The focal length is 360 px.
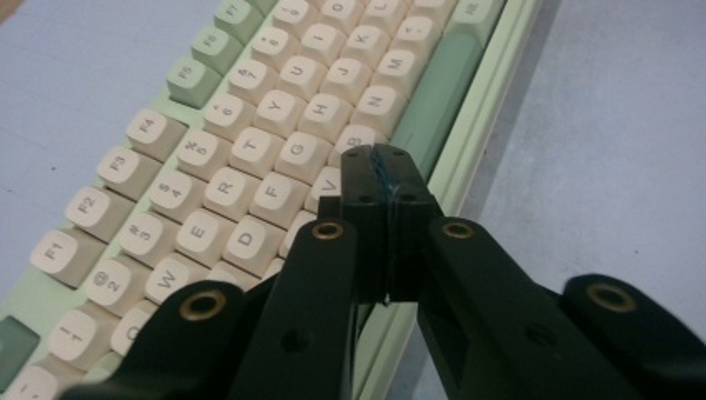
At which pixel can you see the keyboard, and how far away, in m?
[250, 150], 0.137 m

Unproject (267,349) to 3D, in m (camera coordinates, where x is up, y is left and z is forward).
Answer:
(-0.021, 0.012, 0.051)

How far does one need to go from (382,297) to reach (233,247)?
5.8cm

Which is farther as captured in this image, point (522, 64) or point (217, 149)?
point (522, 64)

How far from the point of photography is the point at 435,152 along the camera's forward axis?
129mm

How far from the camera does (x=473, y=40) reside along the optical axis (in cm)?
13.9

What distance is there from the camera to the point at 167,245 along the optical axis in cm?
13.0

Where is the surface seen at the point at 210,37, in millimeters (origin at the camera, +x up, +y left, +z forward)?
(73, 64, 160)

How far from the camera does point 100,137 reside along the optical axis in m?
0.21

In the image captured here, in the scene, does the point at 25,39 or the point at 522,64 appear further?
the point at 25,39

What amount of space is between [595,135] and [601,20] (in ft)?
0.21

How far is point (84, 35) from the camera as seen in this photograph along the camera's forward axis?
0.26 m

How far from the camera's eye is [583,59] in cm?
15.7

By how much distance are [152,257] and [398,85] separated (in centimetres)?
11.0

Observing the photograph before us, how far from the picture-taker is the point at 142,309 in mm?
120

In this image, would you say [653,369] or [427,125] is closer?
[653,369]

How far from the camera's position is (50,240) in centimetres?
13.2

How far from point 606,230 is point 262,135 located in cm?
13.0
